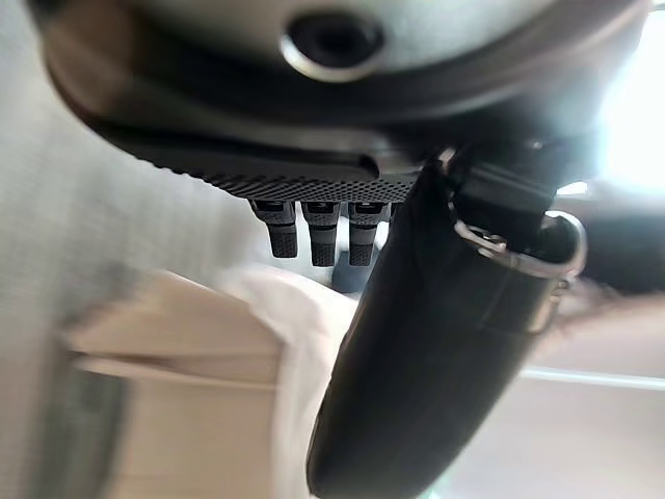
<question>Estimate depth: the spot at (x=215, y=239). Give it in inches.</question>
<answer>36.3 in</answer>
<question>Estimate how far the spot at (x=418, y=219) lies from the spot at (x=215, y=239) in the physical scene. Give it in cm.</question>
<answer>95.0 cm</answer>
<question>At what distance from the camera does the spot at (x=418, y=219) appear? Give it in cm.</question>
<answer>6.1 cm</answer>
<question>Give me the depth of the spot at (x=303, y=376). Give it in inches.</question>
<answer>17.7 in</answer>
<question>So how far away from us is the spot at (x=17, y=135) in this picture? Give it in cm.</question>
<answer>49.2 cm</answer>
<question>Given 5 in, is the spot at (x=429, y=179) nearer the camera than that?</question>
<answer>Yes</answer>
